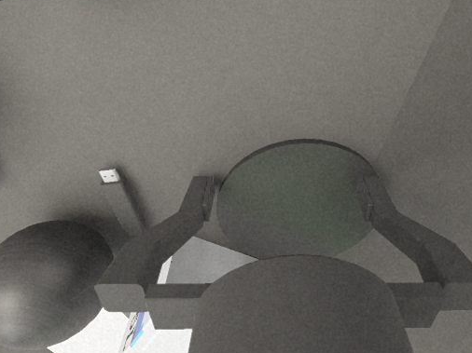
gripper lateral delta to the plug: left by 8.1 centimeters
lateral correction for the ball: left
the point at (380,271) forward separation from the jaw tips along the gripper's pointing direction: 0.7 centimeters
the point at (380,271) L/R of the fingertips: right
